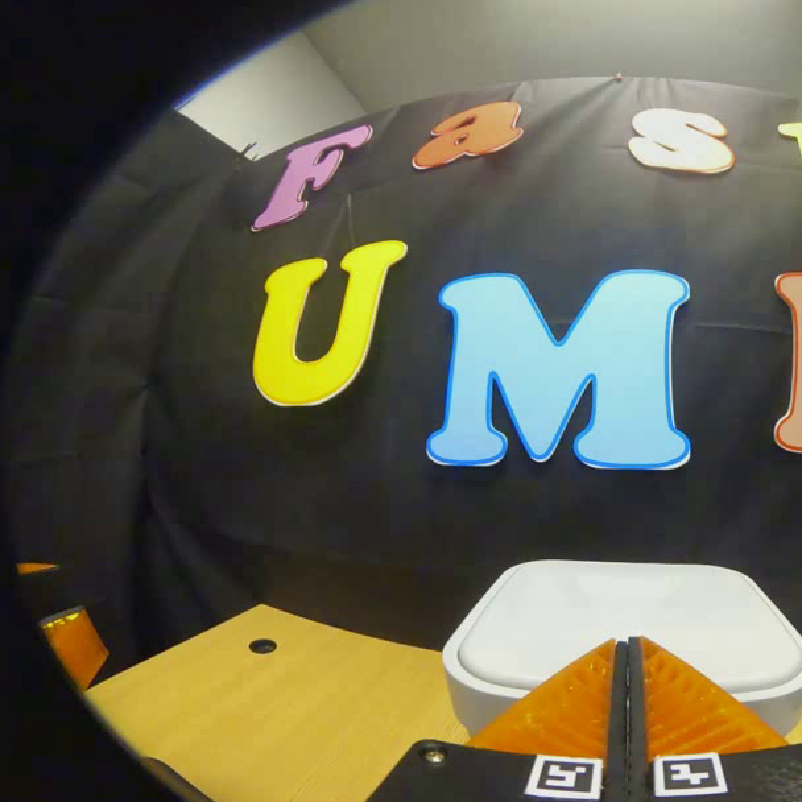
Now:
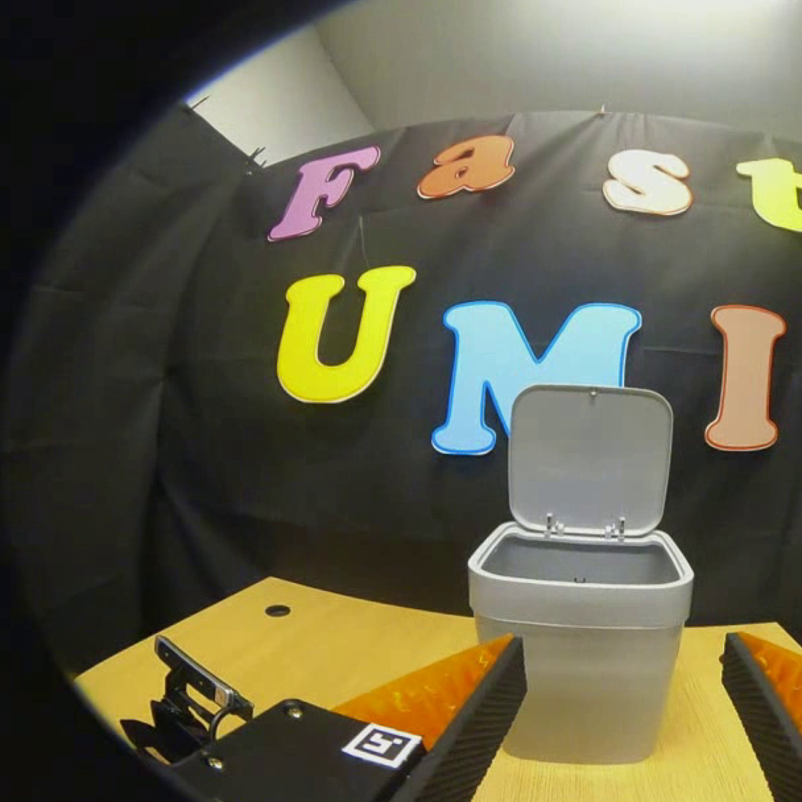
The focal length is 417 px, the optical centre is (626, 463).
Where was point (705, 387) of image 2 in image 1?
[771, 372]
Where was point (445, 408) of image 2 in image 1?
[442, 407]
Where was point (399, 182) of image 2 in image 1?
[392, 157]
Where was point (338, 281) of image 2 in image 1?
[320, 264]
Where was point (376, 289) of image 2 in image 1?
[361, 269]
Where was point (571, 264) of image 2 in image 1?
[596, 228]
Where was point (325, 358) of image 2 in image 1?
[303, 352]
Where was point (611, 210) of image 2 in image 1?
[640, 167]
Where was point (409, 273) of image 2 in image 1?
[399, 248]
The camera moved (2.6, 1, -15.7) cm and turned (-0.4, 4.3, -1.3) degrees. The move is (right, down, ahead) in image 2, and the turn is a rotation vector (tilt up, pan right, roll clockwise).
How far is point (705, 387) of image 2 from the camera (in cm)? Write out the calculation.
Match in image 1: (771, 372)
Lens distortion: too large to triangulate
Estimated depth ≈ 71.2 cm
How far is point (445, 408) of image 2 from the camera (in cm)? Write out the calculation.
Match in image 1: (442, 407)
Lens distortion: too large to triangulate
Estimated depth ≈ 66.2 cm
